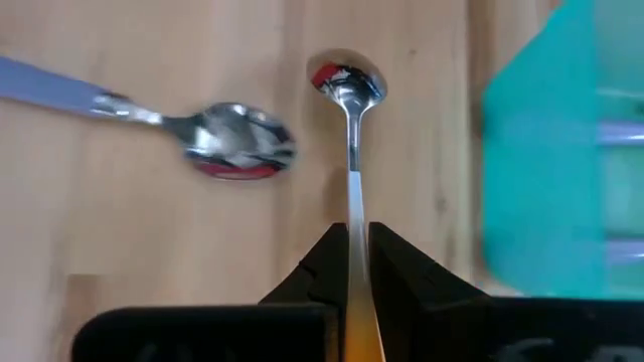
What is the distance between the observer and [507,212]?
0.142 m

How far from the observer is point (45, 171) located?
0.132m

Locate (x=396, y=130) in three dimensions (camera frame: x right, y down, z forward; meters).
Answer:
(0.033, -0.025, 0.159)

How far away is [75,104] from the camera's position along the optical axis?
0.439ft

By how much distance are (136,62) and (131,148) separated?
1.53 inches

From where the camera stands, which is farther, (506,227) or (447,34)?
(447,34)

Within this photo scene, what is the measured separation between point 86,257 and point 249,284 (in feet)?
0.216

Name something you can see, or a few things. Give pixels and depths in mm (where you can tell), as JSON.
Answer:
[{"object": "orange-handled spoon", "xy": [352, 151], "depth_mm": 145}, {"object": "orange handle", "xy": [352, 306]}]

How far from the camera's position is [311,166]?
15.0 centimetres

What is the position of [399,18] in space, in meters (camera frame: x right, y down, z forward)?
(0.037, -0.084, 0.167)

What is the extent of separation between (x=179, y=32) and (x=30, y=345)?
14.0 centimetres

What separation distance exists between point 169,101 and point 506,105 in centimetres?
15.2

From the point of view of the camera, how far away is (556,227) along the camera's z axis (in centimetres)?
11.6

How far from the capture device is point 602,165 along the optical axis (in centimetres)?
17.4

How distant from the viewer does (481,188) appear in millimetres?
162

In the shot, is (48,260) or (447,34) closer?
(48,260)

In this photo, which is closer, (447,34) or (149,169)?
(149,169)

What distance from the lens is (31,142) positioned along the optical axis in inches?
5.21
